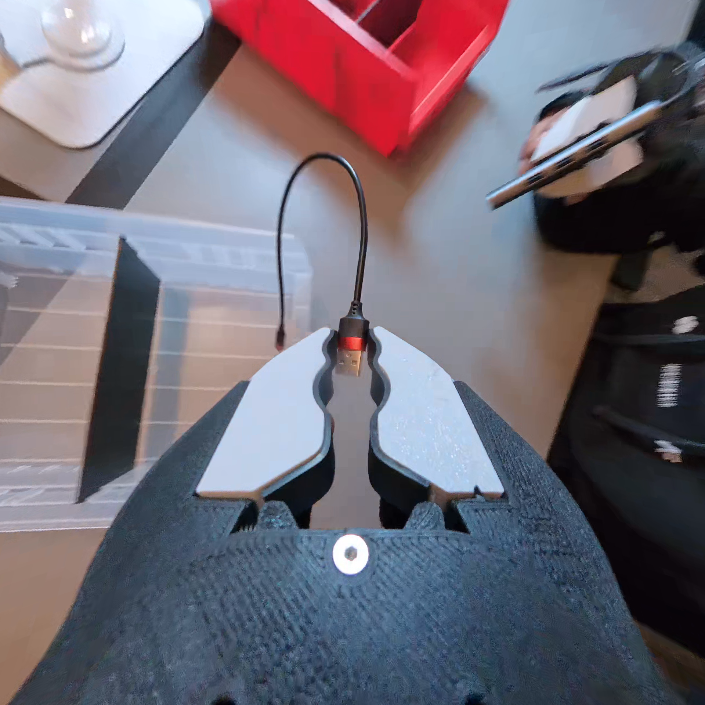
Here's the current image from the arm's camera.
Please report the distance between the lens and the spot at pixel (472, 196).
Around 38.8 cm.
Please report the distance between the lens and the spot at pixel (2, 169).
Around 29.3 cm.
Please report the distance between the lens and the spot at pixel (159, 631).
Around 4.1 cm.
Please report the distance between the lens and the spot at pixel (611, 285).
Around 50.2 cm.
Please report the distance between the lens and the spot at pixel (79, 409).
Around 28.0 cm.
